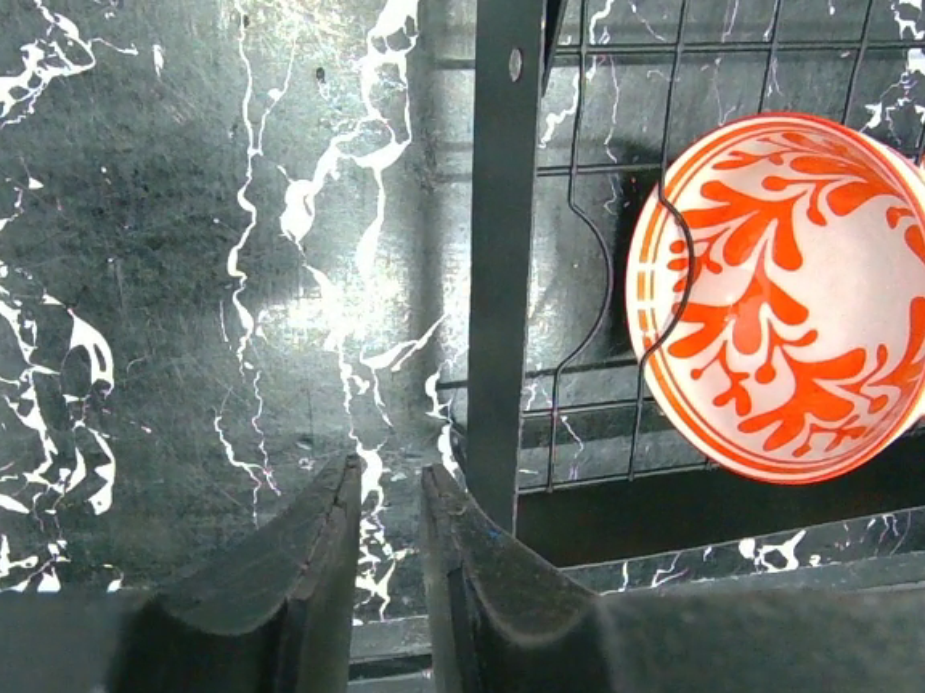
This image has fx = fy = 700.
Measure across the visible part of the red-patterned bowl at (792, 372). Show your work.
Actual size ≈ 11.0 cm
Opposite edges: (790, 481), (829, 123)
Size in pixels = √((829 − 790)² + (481 − 123)²) = 360 px
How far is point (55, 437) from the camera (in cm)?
25.5
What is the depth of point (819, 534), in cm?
35.7
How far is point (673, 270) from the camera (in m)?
0.259
